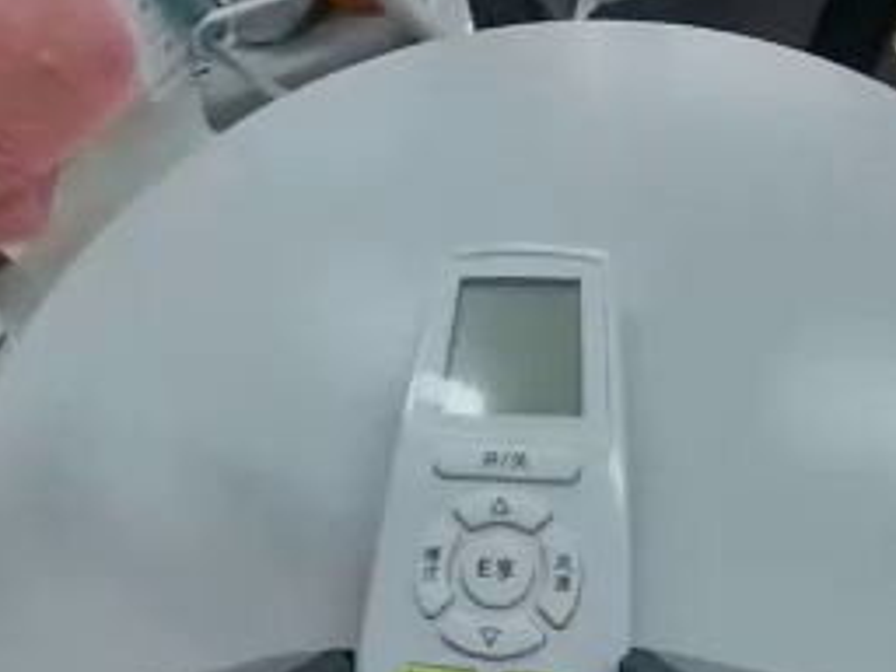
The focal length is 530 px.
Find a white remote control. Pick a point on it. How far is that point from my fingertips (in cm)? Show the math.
Where the fingertips would meet: pixel (459, 650), depth ≈ 10.7 cm
White remote control: pixel (491, 642), depth ≈ 9.2 cm
Ahead = object depth − fingertip depth = 9.2 − 10.7 = -1.5 cm
Right of the fingertips ≈ 0.7 cm
Down from the fingertips ≈ -0.9 cm
Distance = √(ahead² + right² + down²) = √((-1.5)² + 0.7² + (-0.9)²) = 1.9 cm
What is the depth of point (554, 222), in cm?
19.1
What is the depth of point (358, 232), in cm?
20.6
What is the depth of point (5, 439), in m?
0.185
